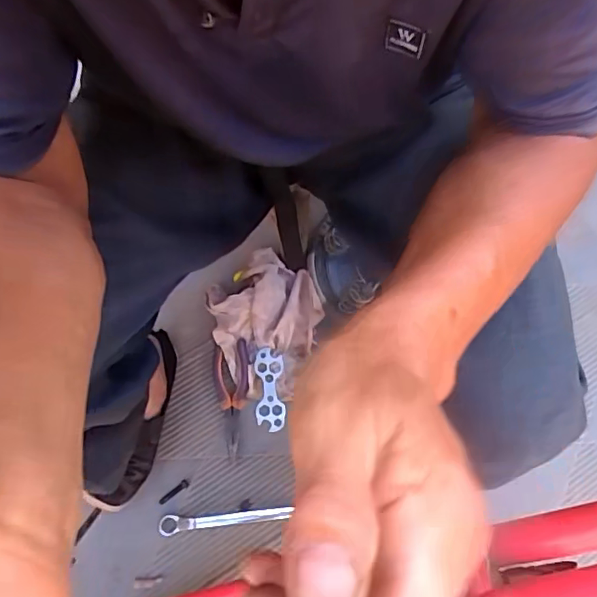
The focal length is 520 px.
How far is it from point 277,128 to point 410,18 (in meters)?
0.136

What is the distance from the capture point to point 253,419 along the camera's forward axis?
79.7 cm

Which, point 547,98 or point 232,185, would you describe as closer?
point 547,98

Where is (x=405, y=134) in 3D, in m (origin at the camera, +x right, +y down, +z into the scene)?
(0.090, -0.138, 0.435)

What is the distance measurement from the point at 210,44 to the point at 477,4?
0.138 meters

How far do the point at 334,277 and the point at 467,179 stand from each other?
0.517m

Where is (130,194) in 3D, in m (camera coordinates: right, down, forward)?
(-0.129, -0.081, 0.397)

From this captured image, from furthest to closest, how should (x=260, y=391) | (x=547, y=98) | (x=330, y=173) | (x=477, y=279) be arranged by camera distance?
(x=260, y=391)
(x=330, y=173)
(x=547, y=98)
(x=477, y=279)

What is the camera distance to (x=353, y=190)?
1.579 feet

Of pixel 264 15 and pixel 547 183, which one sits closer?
pixel 264 15

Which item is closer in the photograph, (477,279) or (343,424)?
(343,424)

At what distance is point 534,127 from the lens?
0.295m

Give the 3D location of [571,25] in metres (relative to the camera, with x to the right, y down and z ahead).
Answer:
(0.129, -0.129, 0.243)

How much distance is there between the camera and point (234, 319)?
0.786 meters

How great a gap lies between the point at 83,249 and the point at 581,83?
269mm

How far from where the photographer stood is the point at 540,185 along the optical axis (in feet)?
0.932

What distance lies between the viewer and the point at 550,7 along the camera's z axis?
237 mm

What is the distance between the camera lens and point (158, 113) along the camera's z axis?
41.9cm

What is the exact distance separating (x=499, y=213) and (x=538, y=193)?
1.54 inches

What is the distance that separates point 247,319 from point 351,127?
44.3 centimetres

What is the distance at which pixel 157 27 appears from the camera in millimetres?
256

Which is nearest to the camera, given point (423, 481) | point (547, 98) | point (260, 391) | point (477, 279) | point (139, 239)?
point (423, 481)

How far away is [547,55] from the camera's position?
10.04 inches
